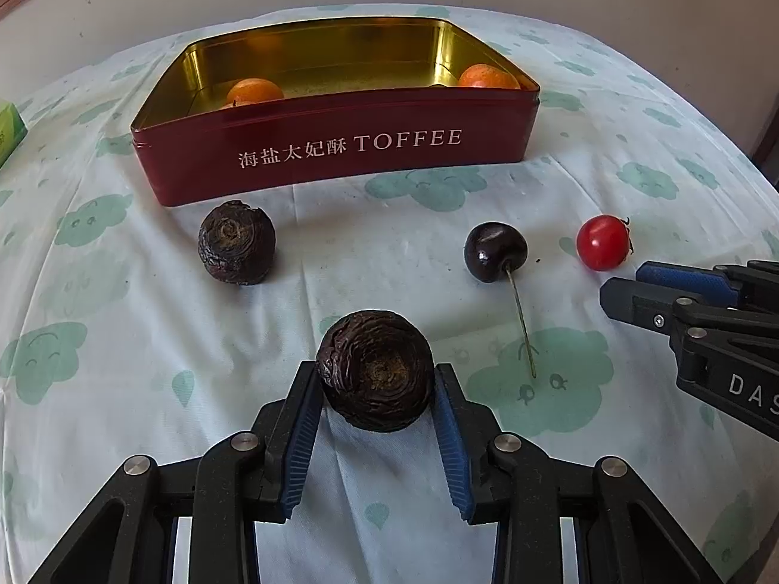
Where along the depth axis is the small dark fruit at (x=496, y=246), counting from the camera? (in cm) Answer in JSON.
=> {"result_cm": 14.5}
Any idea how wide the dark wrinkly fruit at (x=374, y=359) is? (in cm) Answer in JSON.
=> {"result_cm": 3.6}
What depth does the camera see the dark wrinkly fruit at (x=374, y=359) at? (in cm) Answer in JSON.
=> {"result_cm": 10.9}
